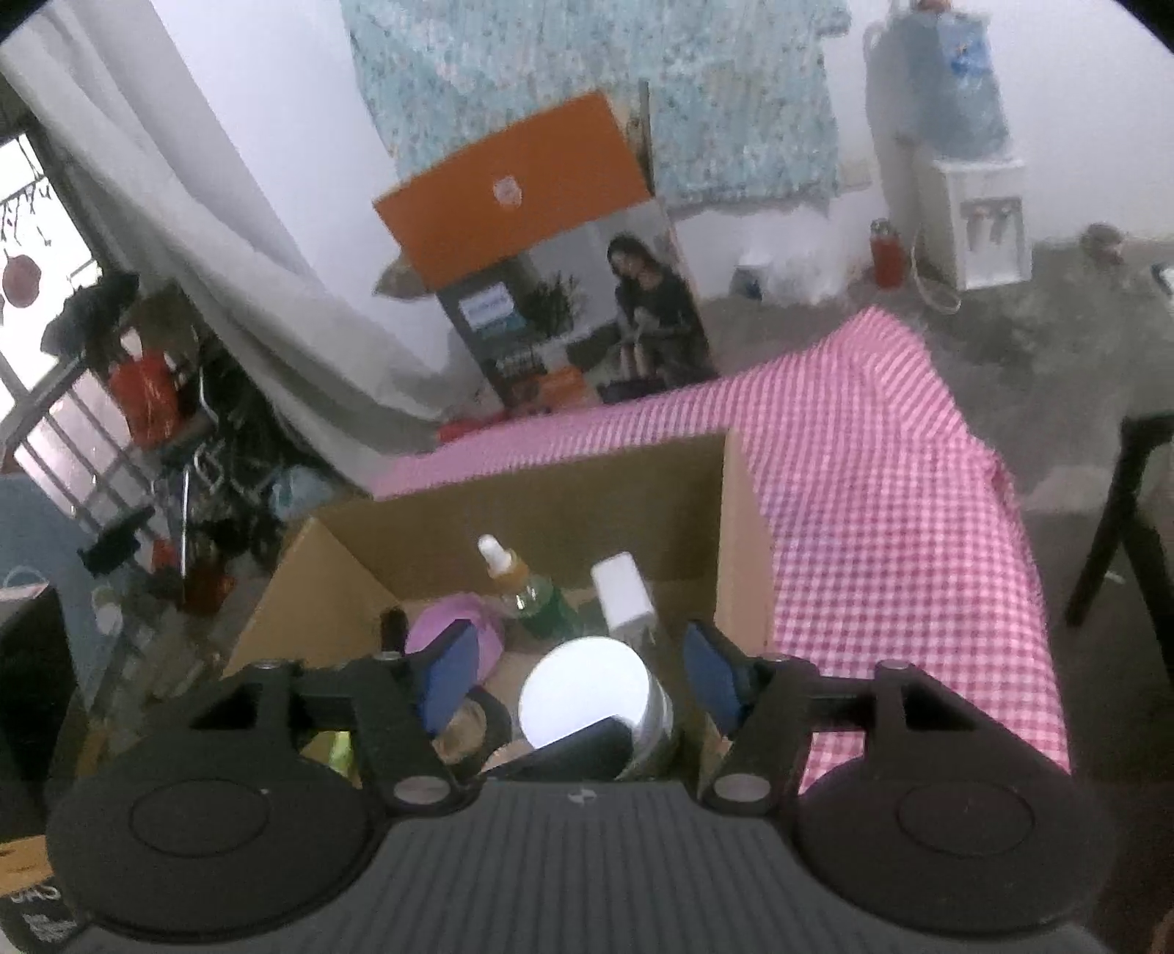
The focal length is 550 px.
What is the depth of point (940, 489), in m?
0.290
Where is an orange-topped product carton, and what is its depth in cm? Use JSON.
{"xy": [558, 272], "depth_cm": 90.4}
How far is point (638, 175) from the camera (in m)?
0.758
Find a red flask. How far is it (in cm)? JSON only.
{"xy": [886, 254], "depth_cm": 118.7}
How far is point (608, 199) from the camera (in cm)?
79.4
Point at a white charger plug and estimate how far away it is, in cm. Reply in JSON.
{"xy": [621, 591], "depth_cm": 30.0}
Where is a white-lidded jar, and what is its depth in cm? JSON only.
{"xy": [583, 694], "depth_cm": 18.8}
